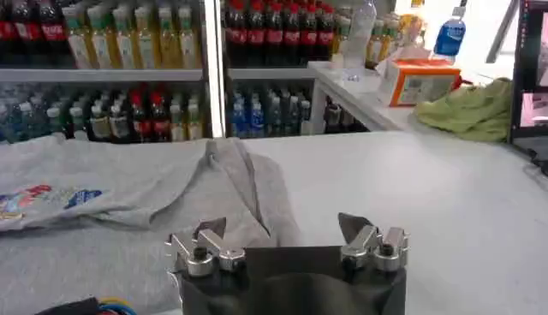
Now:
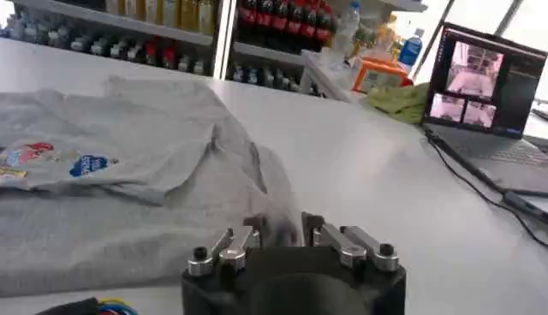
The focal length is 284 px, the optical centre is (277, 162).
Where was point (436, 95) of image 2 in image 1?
[524, 96]
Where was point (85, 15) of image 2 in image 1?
[54, 77]
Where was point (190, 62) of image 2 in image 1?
[182, 101]
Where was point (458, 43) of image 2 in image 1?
[545, 15]
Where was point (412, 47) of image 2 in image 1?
[451, 32]
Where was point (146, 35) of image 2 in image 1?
[128, 83]
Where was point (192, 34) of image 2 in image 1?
[178, 71]
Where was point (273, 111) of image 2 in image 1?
[304, 185]
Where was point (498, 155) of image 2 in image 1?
out of view
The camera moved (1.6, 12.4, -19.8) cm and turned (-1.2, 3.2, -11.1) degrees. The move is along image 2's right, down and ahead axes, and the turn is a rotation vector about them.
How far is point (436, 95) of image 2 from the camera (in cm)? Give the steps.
In image 1: (524, 96)
Lens distortion: small
With the camera's turn undone = (524, 96) rotated by (1.2, -3.2, 11.1) degrees = (506, 138)
Disparity in x = 506 - 436 = 70 px
Pixels from centre = 506 - 277 = 229 px
Depth = (focal length · move right - pixels from centre · move ahead) / disparity = (284 · 1.6 - 229 · (-19.8)) / 70 = (454.4 - (-4534.2)) / 70 = 4988.6 / 70 = 71.3 cm
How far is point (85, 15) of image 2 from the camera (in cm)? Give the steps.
In image 1: (54, 77)
Lens distortion: small
With the camera's turn undone = (54, 77) rotated by (1.2, -3.2, 11.1) degrees = (48, 21)
Disparity in x = 48 - 85 = -37 px
Pixels from centre = 48 - 277 = -229 px
Depth = (focal length · move right - pixels from centre · move ahead) / disparity = (284 · 1.6 - (-229) · (-19.8)) / (-37) = (454.4 - 4534.2) / (-37) = -4079.8 / (-37) = 110.3 cm
